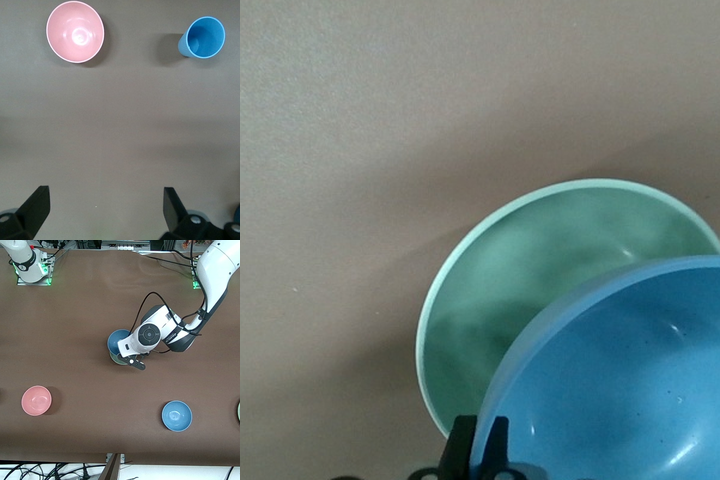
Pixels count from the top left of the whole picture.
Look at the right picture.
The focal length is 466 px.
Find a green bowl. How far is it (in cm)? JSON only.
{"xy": [535, 271], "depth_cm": 21.5}
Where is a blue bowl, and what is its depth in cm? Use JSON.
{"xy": [696, 385], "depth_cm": 18.3}
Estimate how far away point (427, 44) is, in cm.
18.7
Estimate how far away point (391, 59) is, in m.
0.187
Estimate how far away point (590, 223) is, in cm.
20.9
